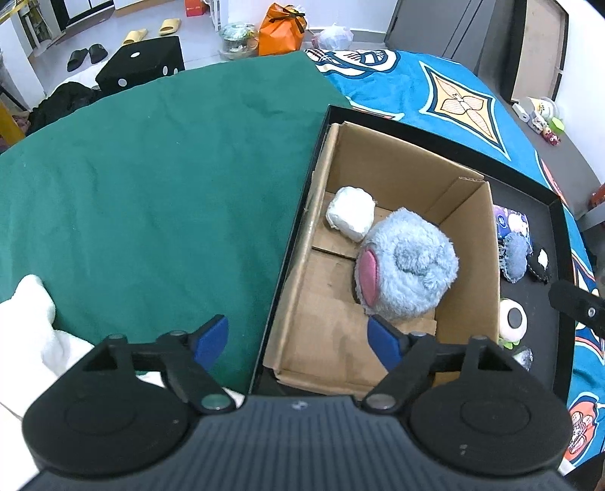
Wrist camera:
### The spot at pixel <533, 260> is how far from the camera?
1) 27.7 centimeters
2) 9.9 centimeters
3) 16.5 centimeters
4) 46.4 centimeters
1

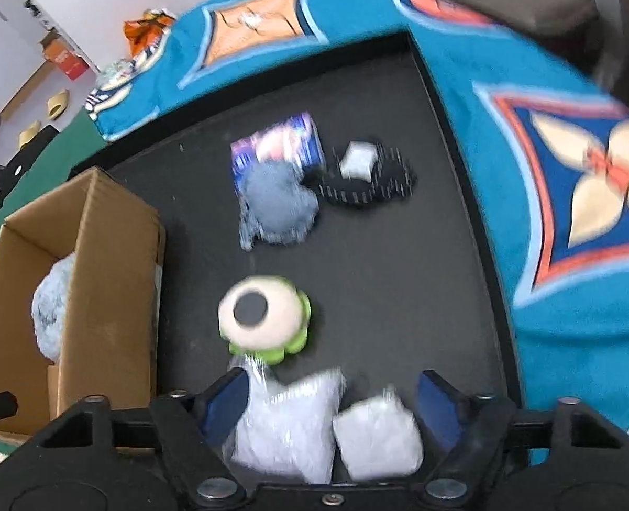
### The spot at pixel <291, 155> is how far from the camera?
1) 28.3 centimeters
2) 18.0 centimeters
1

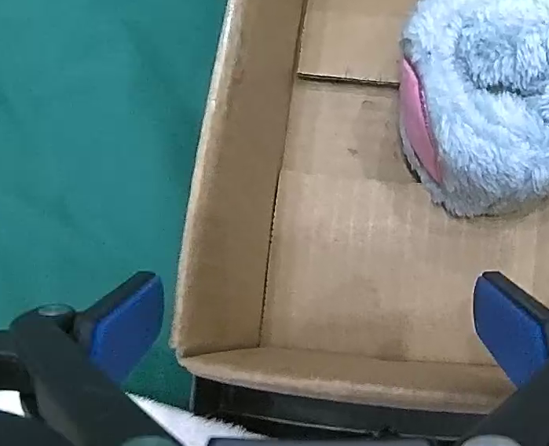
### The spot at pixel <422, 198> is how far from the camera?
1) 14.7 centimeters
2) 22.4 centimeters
2

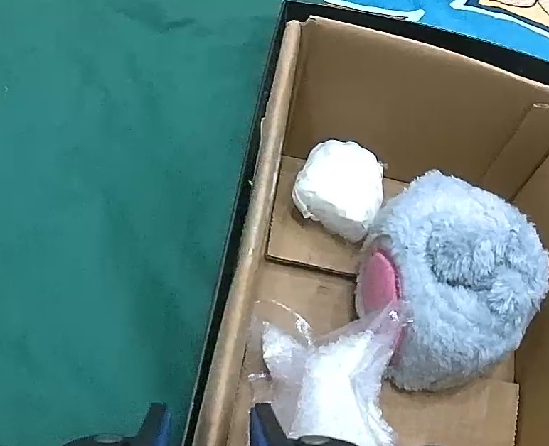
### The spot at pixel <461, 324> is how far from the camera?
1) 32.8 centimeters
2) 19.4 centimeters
2

